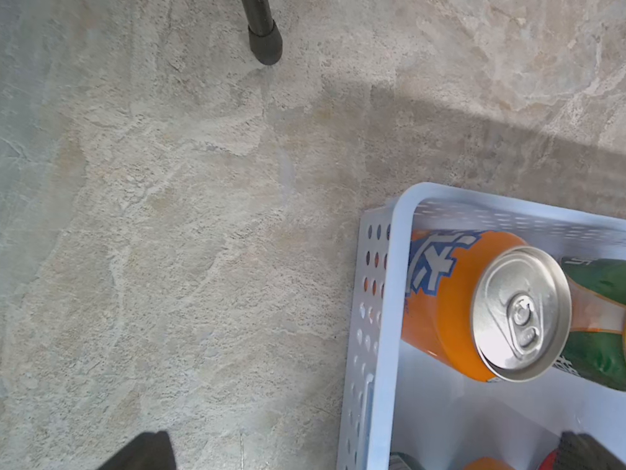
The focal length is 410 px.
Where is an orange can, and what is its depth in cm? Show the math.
Pixel: (488, 303)
Edge pixels: (406, 298), (570, 314)
Span in the image = sqrt((570 - 406)^2 + (314 - 298)^2) = 165 px
Real span ≈ 7.3 cm
Distance = focal length * real span / span in the image = 410 * 7.3 / 165 = 18.1 cm
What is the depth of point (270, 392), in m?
0.25
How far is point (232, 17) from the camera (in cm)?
24.2
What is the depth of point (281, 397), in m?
0.25
